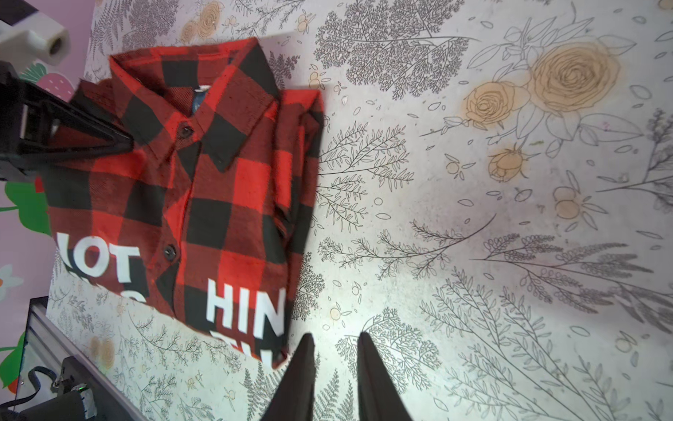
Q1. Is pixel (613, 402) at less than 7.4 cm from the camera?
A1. No.

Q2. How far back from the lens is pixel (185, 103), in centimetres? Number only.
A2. 24.3

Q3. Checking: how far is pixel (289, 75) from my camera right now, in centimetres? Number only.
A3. 23.8

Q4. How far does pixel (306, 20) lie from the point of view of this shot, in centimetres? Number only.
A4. 23.3

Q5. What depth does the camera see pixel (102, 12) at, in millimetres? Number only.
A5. 454

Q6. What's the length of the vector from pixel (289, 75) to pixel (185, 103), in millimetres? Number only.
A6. 107

